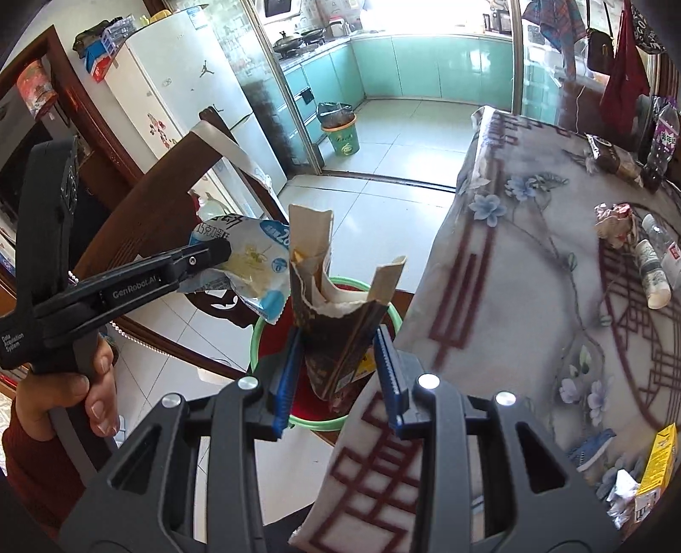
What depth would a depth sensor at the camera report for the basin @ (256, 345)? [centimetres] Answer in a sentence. It's roughly 40.2 cm from the lens.
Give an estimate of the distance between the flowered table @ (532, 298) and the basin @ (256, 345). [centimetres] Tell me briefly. 40.6 cm or so.
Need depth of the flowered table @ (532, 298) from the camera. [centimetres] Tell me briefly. Estimated at 24.6 cm.
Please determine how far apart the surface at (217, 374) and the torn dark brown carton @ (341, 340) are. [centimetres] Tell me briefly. About 49.5 cm apart.
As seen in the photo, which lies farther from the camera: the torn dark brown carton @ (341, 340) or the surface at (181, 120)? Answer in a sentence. That would be the surface at (181, 120).
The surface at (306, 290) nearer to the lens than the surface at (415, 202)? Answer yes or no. yes
